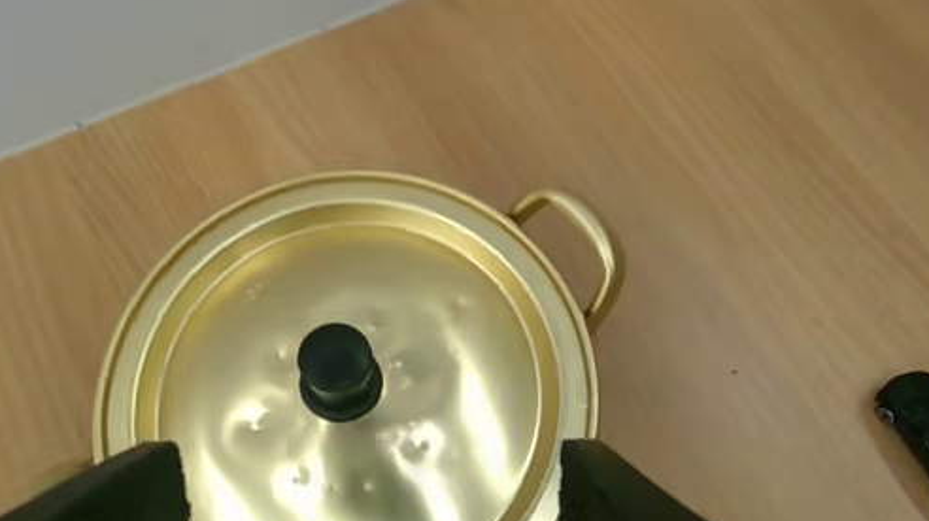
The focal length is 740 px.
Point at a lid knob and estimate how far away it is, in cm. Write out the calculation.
Position in the image: (342, 372)
Endpoints: (301, 381), (376, 362)
Size in the image = √((376 - 301)² + (381 - 362)²) = 77 px
True size ≈ 2.3 cm
Depth = focal length · true size / size in the image = 740 · 2.3 / 77 = 22.1 cm
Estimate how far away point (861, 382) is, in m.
0.324
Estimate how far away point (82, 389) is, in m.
0.319
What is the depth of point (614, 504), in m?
0.092
